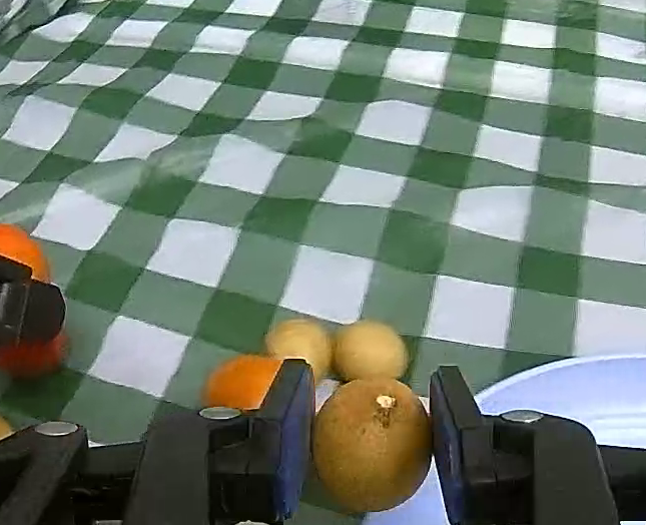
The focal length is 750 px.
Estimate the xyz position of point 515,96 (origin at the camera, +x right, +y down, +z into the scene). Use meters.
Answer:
(0.108, -0.093, 0.404)

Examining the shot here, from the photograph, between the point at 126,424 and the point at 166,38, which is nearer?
the point at 126,424

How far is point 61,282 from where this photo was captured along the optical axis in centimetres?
31.2

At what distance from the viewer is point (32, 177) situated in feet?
1.177

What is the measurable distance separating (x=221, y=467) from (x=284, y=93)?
0.340 meters

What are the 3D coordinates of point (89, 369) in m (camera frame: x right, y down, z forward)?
(-0.092, 0.043, 0.285)

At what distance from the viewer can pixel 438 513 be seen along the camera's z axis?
0.227 meters

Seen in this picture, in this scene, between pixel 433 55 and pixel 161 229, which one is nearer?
pixel 161 229

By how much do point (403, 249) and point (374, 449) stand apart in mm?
207

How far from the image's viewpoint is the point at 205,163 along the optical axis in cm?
36.3

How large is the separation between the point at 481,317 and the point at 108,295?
156 mm

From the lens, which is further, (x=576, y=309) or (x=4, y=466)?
(x=576, y=309)

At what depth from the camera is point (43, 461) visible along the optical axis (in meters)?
0.086

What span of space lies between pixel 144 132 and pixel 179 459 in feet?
1.045

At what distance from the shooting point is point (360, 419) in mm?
128

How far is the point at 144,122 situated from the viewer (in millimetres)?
387

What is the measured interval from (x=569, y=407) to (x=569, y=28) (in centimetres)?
29.3

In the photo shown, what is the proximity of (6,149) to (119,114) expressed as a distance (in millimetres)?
65

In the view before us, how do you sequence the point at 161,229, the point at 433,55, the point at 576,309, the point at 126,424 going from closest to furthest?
the point at 126,424
the point at 576,309
the point at 161,229
the point at 433,55

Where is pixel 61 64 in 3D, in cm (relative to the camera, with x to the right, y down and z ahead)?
(-16.5, -12.1, 43.8)

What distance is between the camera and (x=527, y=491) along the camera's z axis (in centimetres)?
9.5

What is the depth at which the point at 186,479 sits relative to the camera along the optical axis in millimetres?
83

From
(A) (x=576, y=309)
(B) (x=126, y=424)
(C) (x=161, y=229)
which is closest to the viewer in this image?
(B) (x=126, y=424)
